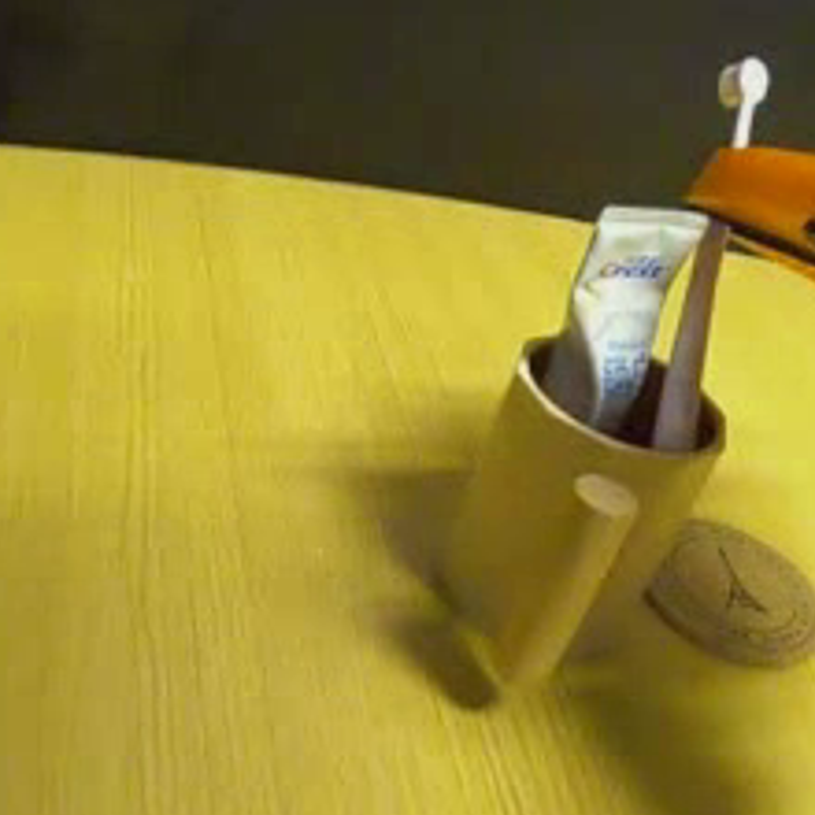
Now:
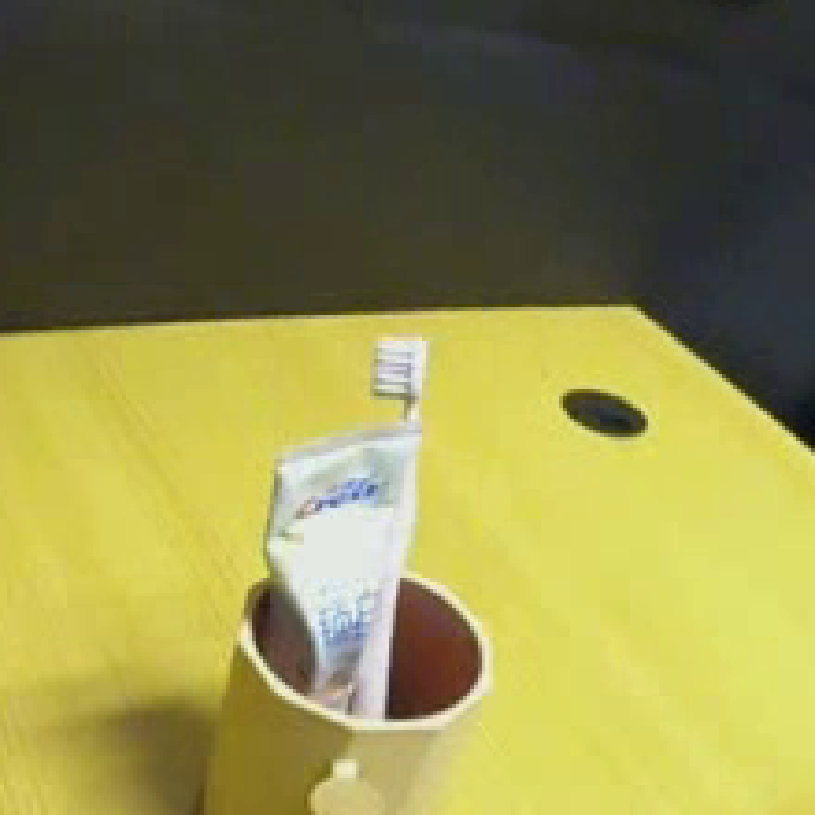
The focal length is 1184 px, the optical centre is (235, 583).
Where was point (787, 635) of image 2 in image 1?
out of view
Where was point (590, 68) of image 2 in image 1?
out of view
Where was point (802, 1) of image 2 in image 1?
out of view
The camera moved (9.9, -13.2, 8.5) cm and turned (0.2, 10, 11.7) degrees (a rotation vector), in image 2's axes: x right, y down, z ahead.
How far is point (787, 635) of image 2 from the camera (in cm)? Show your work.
Same point in image 1: out of view, so can't triangulate
Estimated depth ≈ 55.5 cm
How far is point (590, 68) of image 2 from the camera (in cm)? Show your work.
Same point in image 1: out of view, so can't triangulate
Estimated depth ≈ 59.5 cm
